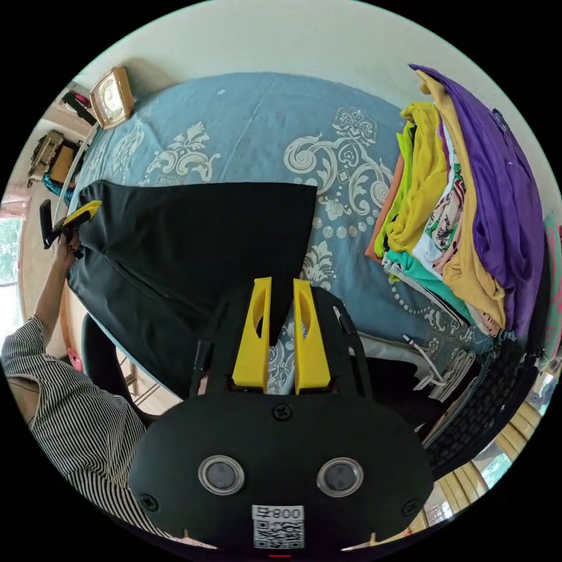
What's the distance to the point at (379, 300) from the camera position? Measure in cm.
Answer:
31.7 cm
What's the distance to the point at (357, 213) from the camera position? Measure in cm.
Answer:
30.6 cm
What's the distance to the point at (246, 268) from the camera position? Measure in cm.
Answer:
33.0 cm
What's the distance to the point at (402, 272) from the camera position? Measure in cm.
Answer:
25.0 cm
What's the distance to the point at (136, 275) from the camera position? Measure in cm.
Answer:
35.2 cm
